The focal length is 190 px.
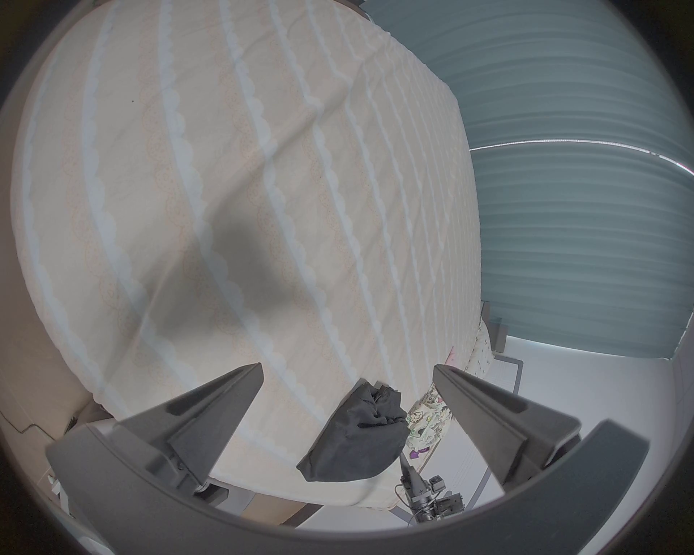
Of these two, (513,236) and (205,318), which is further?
(513,236)

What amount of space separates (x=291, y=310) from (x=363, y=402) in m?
0.20

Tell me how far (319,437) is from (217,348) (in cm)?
21.6

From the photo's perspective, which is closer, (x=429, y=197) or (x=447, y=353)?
(x=429, y=197)

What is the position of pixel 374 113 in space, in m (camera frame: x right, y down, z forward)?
(0.047, -0.265, 0.242)

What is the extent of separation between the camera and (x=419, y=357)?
0.45 meters

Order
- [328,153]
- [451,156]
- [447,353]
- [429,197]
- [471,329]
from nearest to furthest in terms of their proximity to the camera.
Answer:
[328,153] → [429,197] → [451,156] → [447,353] → [471,329]

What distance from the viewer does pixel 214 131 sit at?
0.11 meters

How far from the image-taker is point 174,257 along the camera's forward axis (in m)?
0.11

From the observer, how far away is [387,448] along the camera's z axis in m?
0.29

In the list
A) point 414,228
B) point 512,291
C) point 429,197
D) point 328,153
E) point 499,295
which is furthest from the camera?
point 499,295

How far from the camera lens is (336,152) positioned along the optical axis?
0.20 meters

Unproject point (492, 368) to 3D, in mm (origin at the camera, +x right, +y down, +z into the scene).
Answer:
(1244, 771, 1248)

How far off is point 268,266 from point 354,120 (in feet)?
0.75

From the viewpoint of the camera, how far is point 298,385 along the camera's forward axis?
20.1 centimetres

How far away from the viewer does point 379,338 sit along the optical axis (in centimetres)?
30.6

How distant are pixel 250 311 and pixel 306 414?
6.49 inches

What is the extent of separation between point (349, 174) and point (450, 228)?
0.43 metres

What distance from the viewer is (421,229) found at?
0.37 metres

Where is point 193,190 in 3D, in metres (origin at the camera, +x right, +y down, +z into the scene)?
(-0.118, -0.068, 0.112)

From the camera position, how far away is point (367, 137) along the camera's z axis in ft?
0.78

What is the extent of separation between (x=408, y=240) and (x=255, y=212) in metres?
0.27

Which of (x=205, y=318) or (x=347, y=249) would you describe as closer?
(x=205, y=318)
